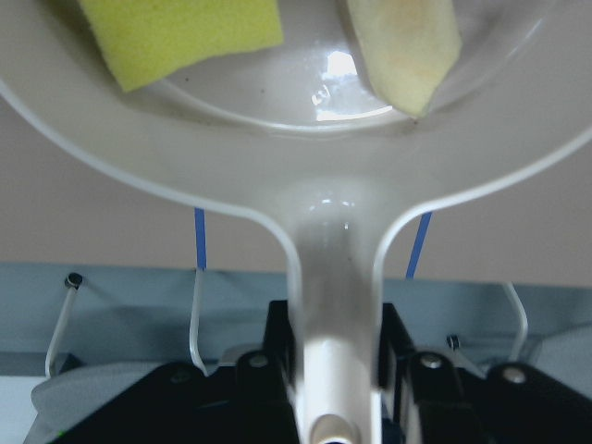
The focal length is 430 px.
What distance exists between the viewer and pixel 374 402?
0.443ft

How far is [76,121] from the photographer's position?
14.1 cm

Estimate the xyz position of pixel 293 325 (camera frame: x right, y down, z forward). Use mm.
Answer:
(-3, 34, 139)

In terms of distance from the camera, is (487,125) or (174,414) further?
(487,125)

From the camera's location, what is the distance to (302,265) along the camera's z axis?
0.14 metres

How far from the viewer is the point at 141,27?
16.4cm

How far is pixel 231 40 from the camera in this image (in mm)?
173

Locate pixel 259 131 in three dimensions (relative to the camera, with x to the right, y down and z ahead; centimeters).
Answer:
(-1.9, -3.7, 18.2)

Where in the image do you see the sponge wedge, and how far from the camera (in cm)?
(180, 37), 16.8 cm

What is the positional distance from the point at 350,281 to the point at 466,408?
5.8 cm

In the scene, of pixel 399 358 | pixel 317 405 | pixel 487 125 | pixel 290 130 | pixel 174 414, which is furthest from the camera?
pixel 290 130

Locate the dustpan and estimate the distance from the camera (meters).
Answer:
(305, 157), 0.172 meters

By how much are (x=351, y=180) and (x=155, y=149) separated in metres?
0.07

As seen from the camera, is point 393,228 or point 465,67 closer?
point 393,228

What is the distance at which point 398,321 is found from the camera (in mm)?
136

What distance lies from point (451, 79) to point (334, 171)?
6.4cm

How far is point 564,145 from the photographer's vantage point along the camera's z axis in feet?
0.45

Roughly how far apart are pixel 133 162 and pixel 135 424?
0.08 m

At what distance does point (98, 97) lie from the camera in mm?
158
